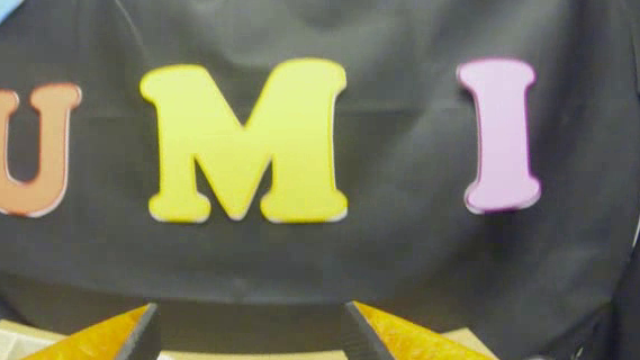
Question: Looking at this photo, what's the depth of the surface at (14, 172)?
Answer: about 575 mm

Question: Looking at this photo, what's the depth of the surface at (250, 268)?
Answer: about 673 mm

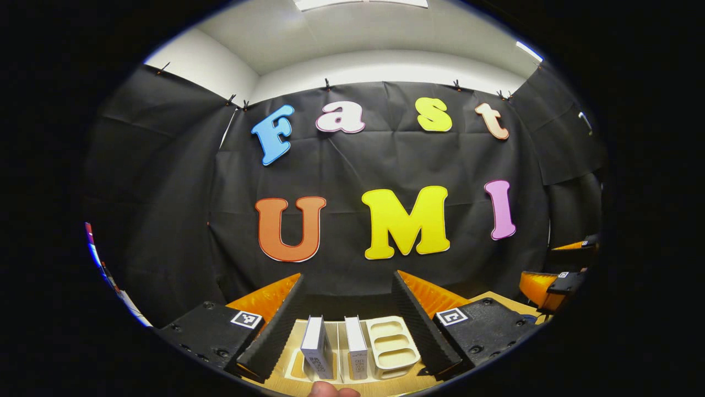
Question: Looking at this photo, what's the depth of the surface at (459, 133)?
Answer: about 673 mm

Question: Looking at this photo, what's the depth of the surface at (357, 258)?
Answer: about 621 mm

